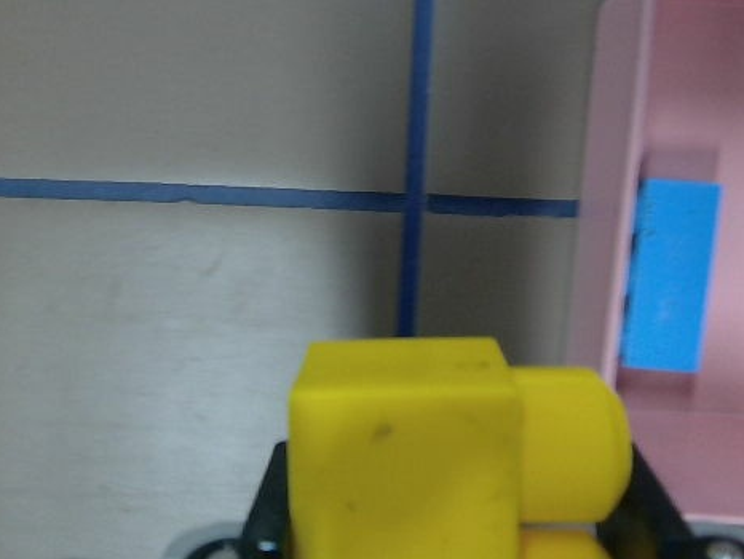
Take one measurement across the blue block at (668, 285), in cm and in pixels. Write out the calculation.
Real span ≈ 9.5 cm
Edges: (658, 369), (681, 180)
Span in the image = sqrt((681 - 658)^2 + (369 - 180)^2) = 190 px
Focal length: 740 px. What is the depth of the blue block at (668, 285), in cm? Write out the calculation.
Depth = focal length * real span / span in the image = 740 * 9.5 / 190 = 37.0 cm
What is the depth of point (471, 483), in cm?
11.3
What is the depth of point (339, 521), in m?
0.112
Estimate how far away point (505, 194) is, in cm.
40.0
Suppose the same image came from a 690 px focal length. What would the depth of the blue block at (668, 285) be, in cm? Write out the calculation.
Depth = focal length * real span / span in the image = 690 * 9.5 / 190 = 34.5 cm
